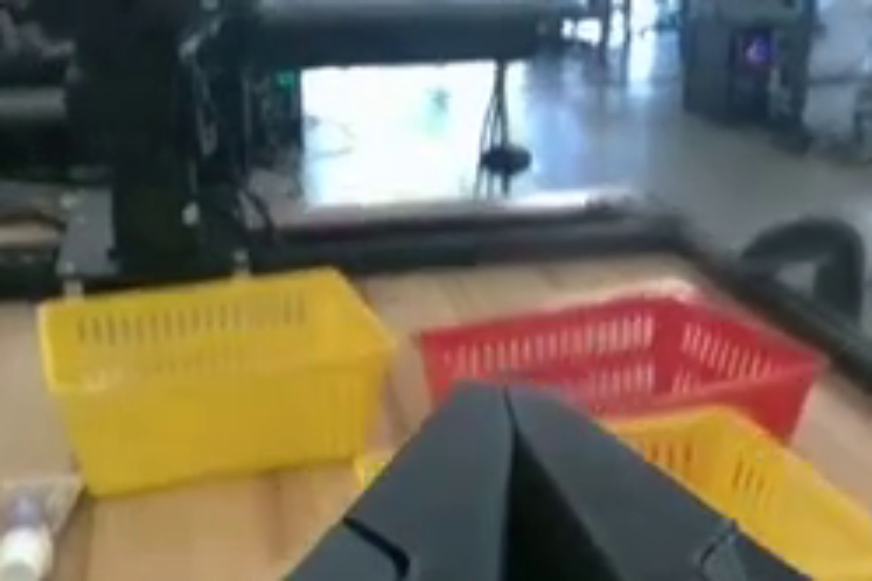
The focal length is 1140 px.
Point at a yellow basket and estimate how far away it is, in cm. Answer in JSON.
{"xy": [222, 376], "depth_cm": 49.0}
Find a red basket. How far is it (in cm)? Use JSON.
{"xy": [649, 351], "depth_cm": 56.7}
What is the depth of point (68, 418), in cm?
47.5
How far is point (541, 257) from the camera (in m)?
0.801
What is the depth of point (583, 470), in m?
0.084
